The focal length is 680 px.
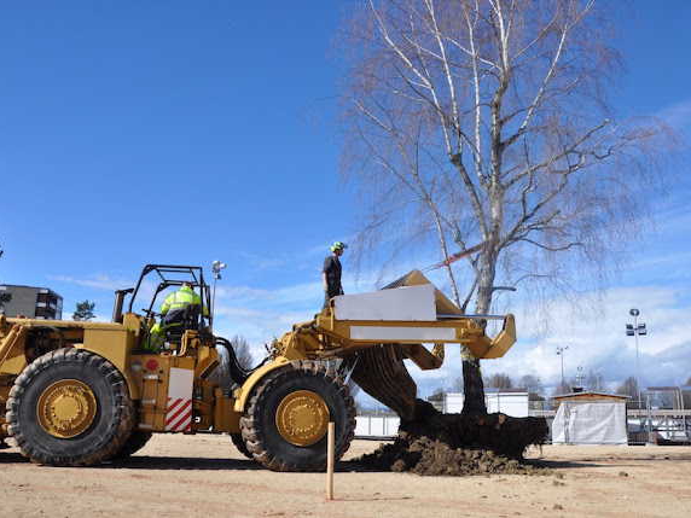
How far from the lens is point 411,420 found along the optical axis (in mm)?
11449

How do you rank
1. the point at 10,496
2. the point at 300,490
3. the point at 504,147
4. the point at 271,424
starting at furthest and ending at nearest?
1. the point at 504,147
2. the point at 271,424
3. the point at 300,490
4. the point at 10,496

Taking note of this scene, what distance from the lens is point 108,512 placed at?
20.6 ft

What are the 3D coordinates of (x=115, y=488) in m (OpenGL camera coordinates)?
(-2.60, -2.60, -7.72)

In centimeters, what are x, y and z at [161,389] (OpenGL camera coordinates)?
(-269, -191, -999)

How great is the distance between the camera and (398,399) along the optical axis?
11.4 metres

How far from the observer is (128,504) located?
22.2 ft

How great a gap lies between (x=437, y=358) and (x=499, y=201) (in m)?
3.76

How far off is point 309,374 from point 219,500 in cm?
317

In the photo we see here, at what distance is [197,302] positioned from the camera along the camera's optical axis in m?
10.6

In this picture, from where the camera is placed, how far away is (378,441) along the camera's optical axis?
2468 cm

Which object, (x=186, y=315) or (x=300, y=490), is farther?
(x=186, y=315)

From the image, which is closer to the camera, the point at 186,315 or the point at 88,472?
the point at 88,472

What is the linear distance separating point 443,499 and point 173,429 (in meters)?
4.29

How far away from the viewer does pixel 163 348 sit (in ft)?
34.3

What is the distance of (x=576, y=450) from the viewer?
1951 centimetres

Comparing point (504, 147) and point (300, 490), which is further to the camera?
point (504, 147)

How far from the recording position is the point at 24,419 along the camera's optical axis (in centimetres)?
937

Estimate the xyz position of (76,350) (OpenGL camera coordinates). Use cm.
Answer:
(-384, -131, -975)

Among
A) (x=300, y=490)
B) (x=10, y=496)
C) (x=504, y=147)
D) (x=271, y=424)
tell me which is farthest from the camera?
(x=504, y=147)

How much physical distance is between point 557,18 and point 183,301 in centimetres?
936

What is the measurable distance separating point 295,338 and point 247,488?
2916 millimetres

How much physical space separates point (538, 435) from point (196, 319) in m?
6.07
